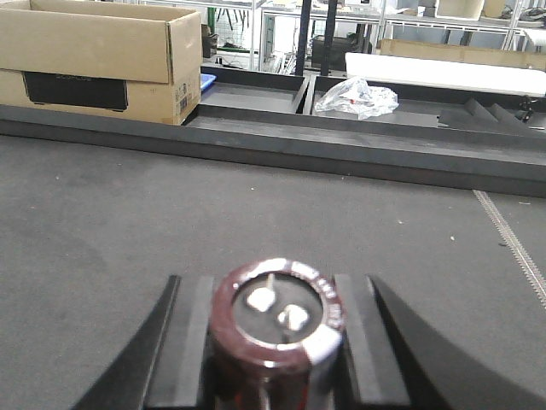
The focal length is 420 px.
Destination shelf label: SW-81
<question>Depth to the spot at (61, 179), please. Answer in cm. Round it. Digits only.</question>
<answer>87</answer>
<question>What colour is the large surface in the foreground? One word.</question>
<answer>Grey</answer>
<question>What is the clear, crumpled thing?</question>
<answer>A plastic bag</answer>
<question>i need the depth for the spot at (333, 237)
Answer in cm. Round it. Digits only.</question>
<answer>75</answer>
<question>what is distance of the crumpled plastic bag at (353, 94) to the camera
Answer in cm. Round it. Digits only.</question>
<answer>164</answer>
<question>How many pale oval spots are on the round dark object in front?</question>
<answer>There are two pale oval spots.</answer>
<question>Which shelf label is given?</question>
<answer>SW-81</answer>
